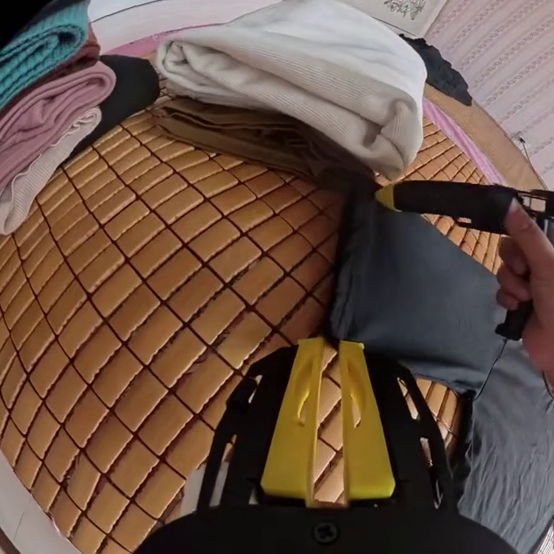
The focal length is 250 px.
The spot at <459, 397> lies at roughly 9.3 in from the camera.
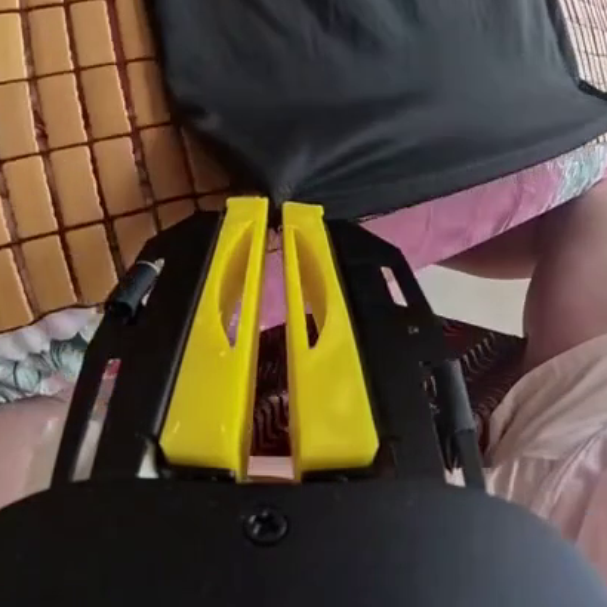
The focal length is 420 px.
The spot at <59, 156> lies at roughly 8.8 in from the camera.
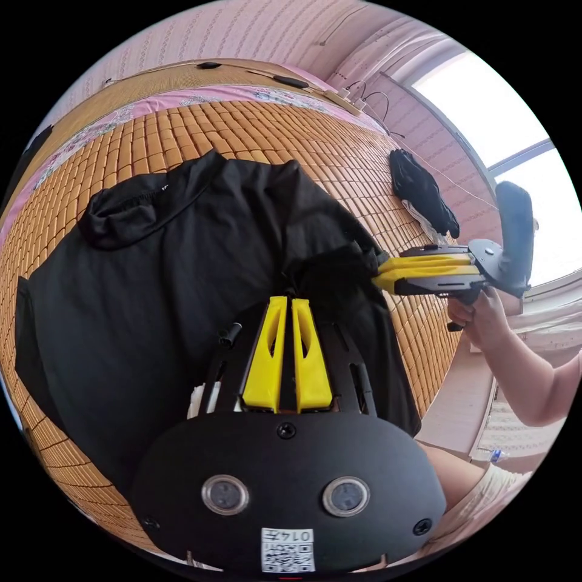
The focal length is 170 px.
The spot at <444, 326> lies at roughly 17.6 in from the camera.
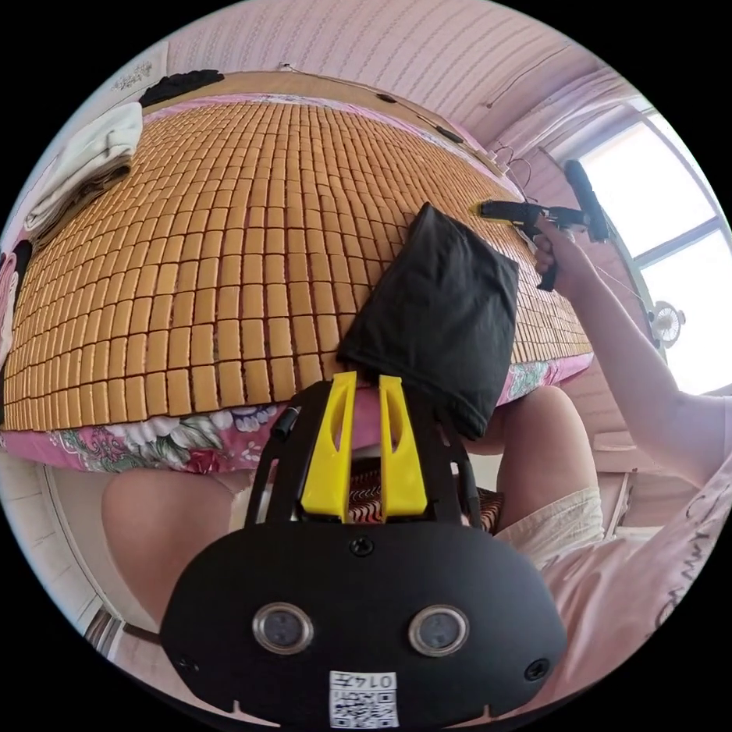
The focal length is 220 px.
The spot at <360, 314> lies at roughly 11.7 in from the camera.
